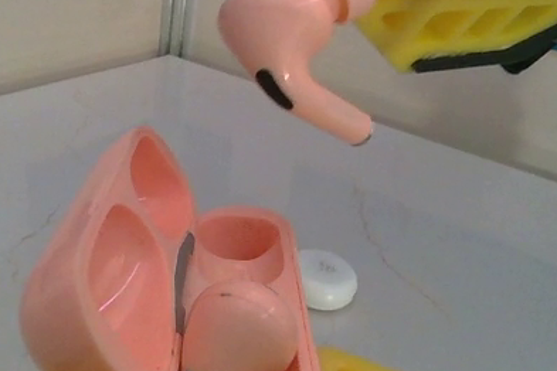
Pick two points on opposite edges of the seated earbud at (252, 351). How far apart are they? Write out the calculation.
Actual span ≈ 1.4 cm
Opposite edges: (182, 351), (295, 351)
Span in the image = 295 − 182 = 113 px
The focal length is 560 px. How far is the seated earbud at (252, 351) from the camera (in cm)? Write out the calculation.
Distance from the camera = focal length × actual span ÷ span in the image = 560 × 1.4 ÷ 113 = 6.9 cm
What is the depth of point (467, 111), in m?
0.684
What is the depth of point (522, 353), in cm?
34.7
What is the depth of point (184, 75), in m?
0.749
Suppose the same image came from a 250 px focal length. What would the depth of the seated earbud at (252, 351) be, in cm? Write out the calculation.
Distance from the camera = focal length × actual span ÷ span in the image = 250 × 1.4 ÷ 113 = 3.1 cm
